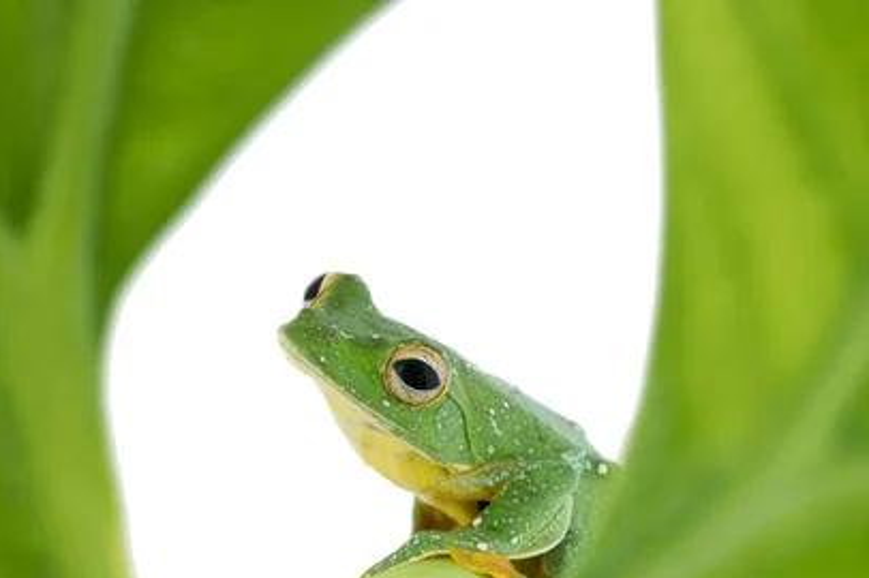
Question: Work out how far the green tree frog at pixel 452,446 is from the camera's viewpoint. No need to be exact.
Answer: around 27 centimeters

